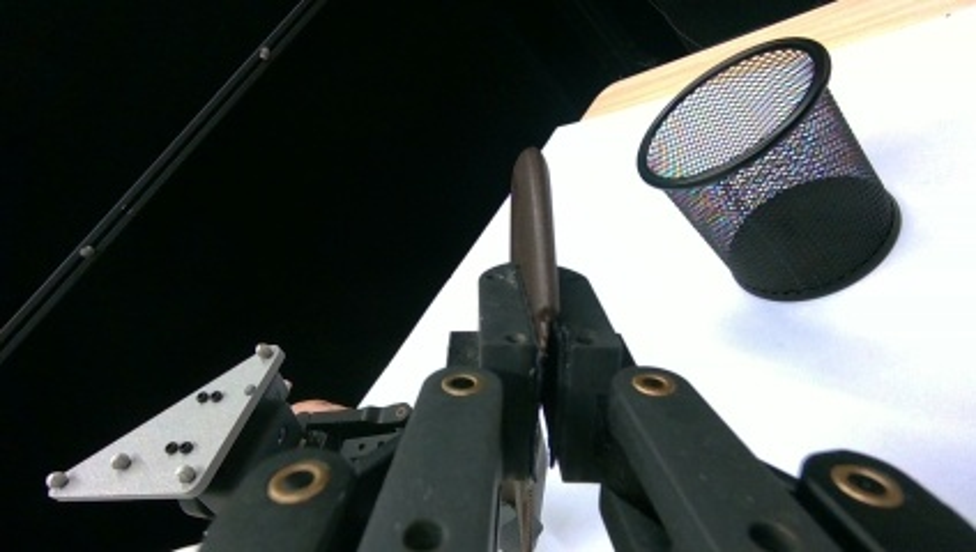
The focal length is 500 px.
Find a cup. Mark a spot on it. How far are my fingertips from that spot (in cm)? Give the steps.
Where the fingertips would meet: pixel (526, 304), depth ≈ 11.2 cm
Cup: pixel (769, 173), depth ≈ 20.7 cm
Ahead = object depth − fingertip depth = 20.7 − 11.2 = 9.5 cm
Right of the fingertips ≈ 10.9 cm
Down from the fingertips ≈ -4.9 cm
Straight-line distance = √(ahead² + right² + down²) = √(9.5² + 10.9² + (-4.9)²) = 15.3 cm
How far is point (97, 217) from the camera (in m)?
0.972
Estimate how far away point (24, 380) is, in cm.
95.3
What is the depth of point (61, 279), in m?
0.962
